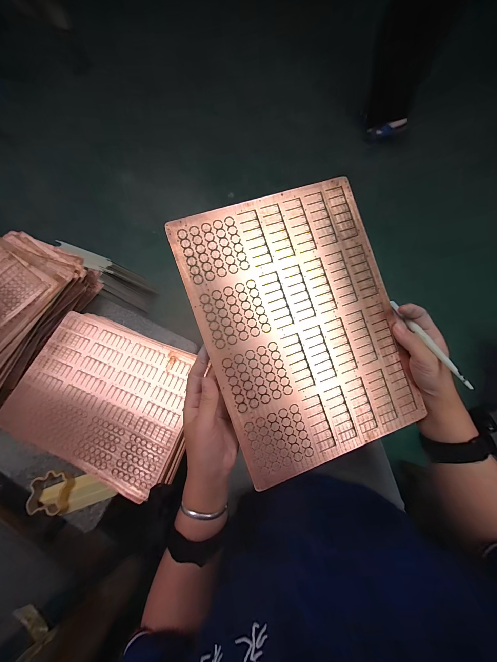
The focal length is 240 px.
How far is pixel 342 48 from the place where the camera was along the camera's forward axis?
4.711 ft

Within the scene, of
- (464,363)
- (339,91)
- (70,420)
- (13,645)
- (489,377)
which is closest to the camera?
(13,645)

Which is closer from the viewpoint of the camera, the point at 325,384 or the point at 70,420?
the point at 325,384

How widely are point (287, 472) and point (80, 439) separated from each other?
37.3 cm

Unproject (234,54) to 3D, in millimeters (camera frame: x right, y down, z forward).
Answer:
(-92, -1847, 1617)

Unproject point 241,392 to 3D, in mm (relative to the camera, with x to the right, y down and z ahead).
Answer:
(-8, 73, 287)

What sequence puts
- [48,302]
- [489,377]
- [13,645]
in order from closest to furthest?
[13,645] < [48,302] < [489,377]

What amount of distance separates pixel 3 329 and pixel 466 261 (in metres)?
1.629

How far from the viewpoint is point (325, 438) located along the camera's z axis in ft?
0.981

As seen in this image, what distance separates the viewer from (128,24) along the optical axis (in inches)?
56.00

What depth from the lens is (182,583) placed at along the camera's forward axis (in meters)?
0.287

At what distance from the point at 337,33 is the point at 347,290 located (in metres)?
2.049

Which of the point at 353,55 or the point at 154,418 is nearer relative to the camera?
the point at 154,418

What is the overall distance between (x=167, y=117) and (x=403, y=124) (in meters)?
1.458

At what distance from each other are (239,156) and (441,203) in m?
1.310

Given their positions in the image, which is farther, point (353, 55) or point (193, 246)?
point (353, 55)

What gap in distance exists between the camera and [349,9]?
131.8cm

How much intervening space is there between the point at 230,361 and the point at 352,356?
15.5cm

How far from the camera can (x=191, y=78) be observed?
62.88 inches

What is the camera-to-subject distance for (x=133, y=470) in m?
0.413

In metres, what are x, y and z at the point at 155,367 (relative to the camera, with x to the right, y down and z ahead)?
(-0.180, 0.071, 0.470)

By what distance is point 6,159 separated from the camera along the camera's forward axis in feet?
5.078

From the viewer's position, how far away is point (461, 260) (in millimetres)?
1133
